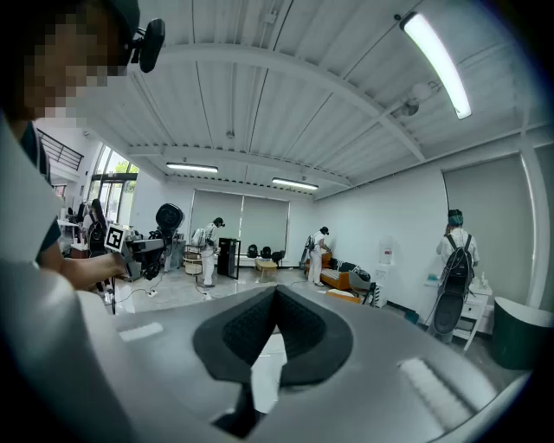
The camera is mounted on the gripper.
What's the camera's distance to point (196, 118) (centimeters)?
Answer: 153
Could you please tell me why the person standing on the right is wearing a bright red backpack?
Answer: The backpack worn by the person on the right is actually black, not bright red.
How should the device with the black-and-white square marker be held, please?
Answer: Gently, keeping the marker uncovered
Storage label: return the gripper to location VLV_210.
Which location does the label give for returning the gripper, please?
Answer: VLV_210
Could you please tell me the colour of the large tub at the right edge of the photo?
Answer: Dark green
